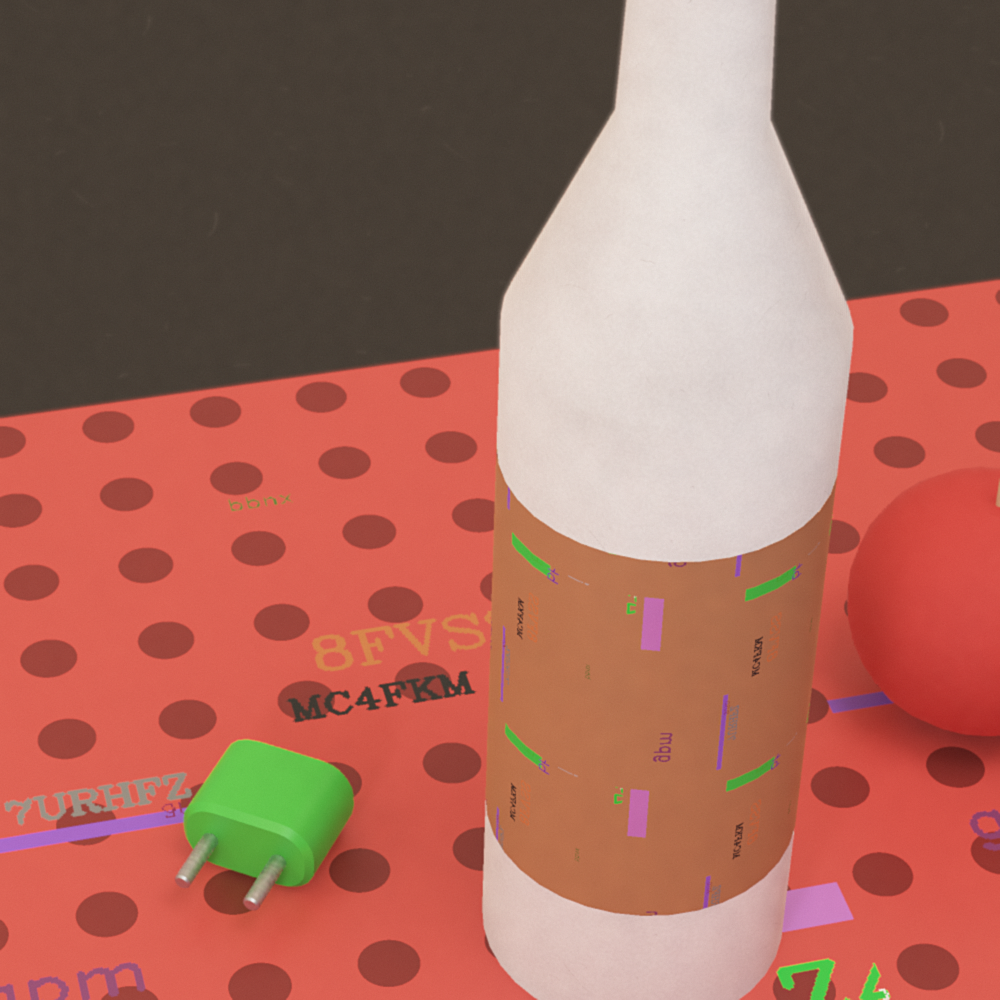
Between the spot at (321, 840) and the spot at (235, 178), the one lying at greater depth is the spot at (235, 178).
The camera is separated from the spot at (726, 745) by 0.71 metres.
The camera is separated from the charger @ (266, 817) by 0.79 metres.
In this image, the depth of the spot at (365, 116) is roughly 2.76 metres.
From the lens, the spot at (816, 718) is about 0.86 metres away.
